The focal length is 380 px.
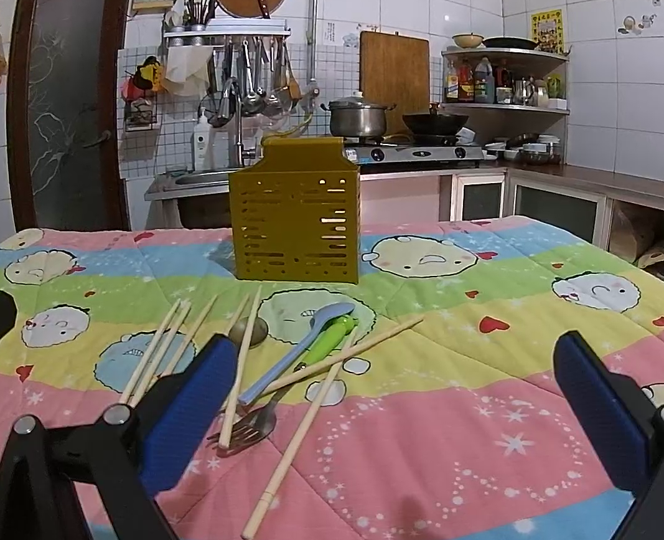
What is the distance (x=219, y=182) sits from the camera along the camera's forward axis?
1221 mm

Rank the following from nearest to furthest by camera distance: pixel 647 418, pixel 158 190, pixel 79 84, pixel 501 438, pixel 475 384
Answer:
pixel 647 418 < pixel 501 438 < pixel 475 384 < pixel 158 190 < pixel 79 84

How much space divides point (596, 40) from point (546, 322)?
2066mm

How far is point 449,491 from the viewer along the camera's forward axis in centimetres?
17.0

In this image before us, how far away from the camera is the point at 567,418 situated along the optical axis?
0.652 feet

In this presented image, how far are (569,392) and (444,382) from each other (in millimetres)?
176

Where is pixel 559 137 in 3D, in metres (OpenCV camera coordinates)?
(1.308, -0.747, 1.841)

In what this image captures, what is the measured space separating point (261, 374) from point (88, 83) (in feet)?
5.861

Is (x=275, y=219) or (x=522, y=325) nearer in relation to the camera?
(x=522, y=325)

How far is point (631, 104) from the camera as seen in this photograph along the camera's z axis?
1353 mm

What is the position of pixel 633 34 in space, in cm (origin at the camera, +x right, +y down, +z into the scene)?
(147.9, -115.4, 119.6)

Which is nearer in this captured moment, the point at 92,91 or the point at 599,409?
the point at 599,409

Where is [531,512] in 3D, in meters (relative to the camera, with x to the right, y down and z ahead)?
(0.090, 0.125, 0.144)

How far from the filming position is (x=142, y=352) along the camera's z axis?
307 mm

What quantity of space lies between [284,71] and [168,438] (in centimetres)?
182.0

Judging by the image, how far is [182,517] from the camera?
6.30 inches

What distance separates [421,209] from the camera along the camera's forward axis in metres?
1.578

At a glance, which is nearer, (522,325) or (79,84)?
(522,325)

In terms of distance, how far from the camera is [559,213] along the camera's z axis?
4.567 feet

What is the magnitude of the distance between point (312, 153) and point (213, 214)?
912 mm

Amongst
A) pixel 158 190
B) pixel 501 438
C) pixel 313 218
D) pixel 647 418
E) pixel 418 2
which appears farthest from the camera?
pixel 418 2

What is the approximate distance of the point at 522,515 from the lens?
0.472 ft

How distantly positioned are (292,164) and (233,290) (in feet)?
0.597
